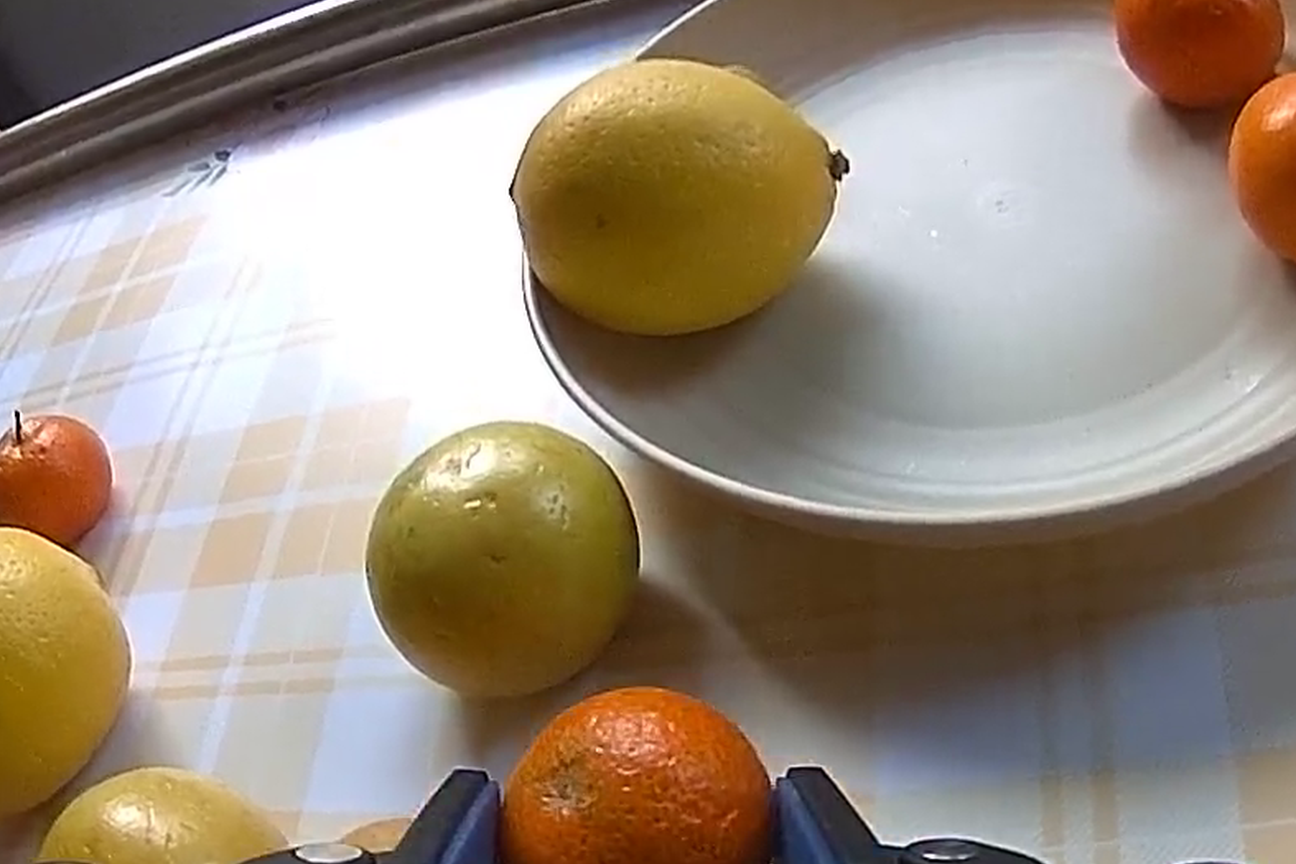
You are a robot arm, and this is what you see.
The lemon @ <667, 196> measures 57 millimeters across.
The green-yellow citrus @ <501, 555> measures 47 millimeters across.
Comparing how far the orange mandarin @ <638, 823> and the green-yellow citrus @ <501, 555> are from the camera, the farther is the green-yellow citrus.
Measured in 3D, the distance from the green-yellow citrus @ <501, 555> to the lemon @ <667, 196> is 73 millimeters.
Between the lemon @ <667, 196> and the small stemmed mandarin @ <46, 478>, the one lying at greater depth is the small stemmed mandarin.
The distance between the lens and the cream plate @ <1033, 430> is 210 millimeters.
